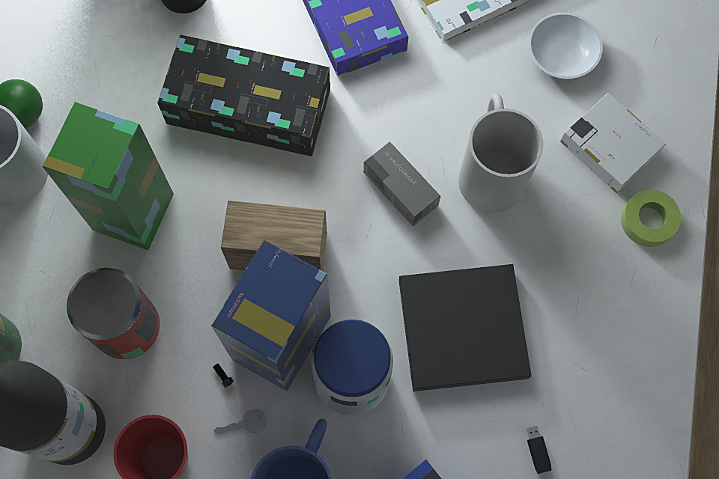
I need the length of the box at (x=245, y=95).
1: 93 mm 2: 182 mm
2
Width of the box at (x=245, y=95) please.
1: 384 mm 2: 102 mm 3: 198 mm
2
